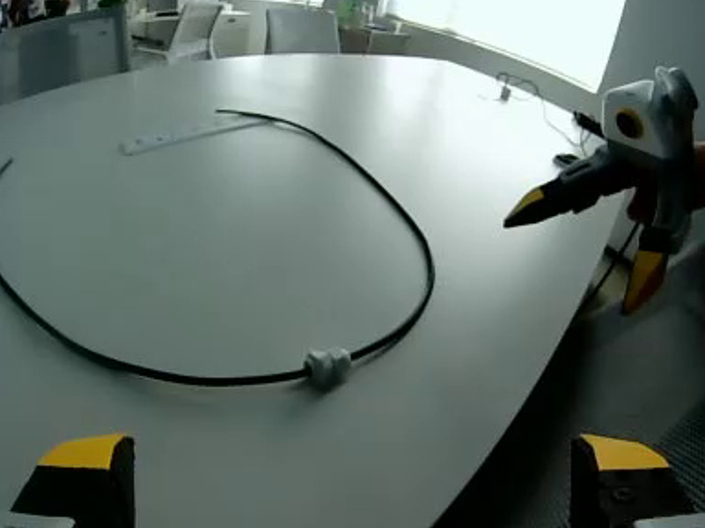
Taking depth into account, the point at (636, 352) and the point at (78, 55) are 133.1 cm apart.
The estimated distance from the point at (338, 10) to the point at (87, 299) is 348.0 cm.
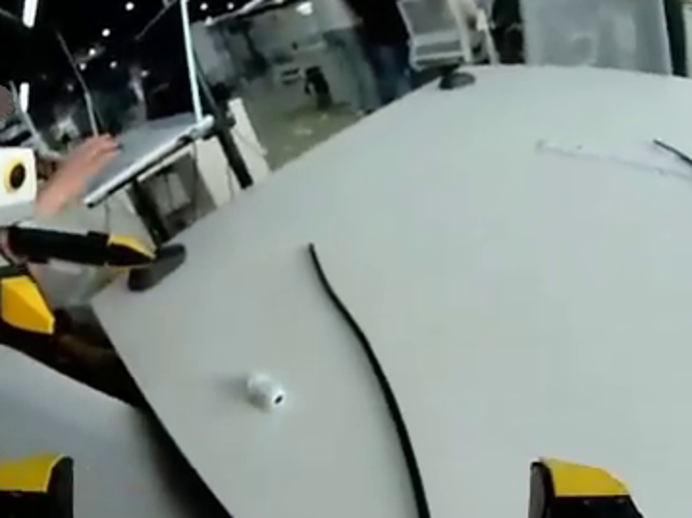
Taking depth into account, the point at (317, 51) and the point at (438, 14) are 202.3 cm apart.
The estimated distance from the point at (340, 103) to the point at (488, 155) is 407.3 cm.
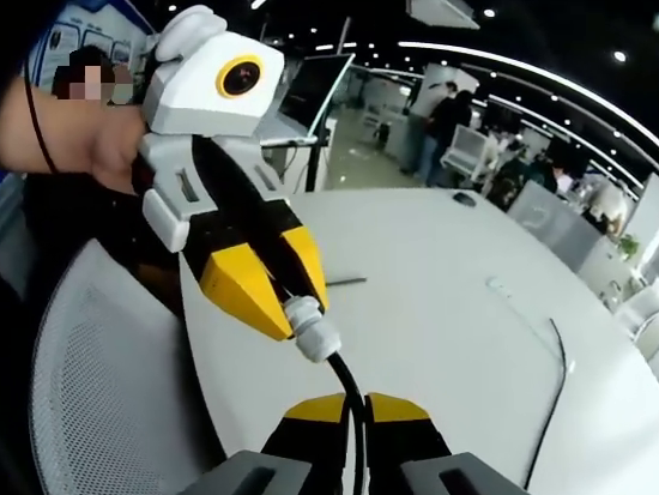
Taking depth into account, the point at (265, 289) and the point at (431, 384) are 29.3 cm apart.
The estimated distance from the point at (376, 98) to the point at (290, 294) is 496.3 cm.
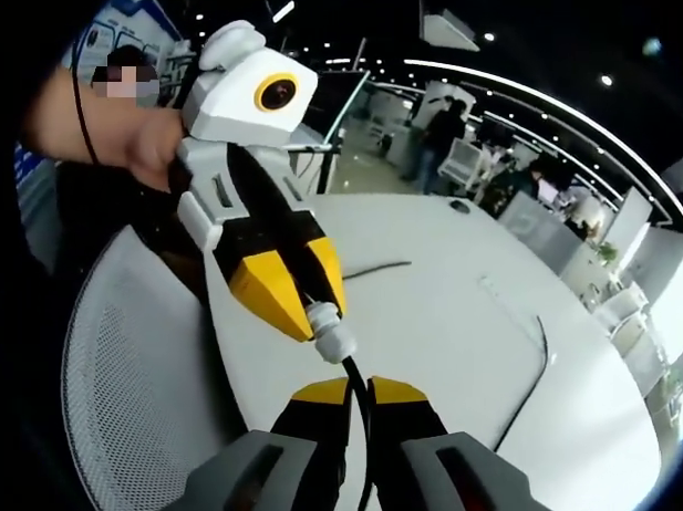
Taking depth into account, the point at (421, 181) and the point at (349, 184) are 105.6 cm apart.
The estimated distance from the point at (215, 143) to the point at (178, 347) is 26.2 cm.
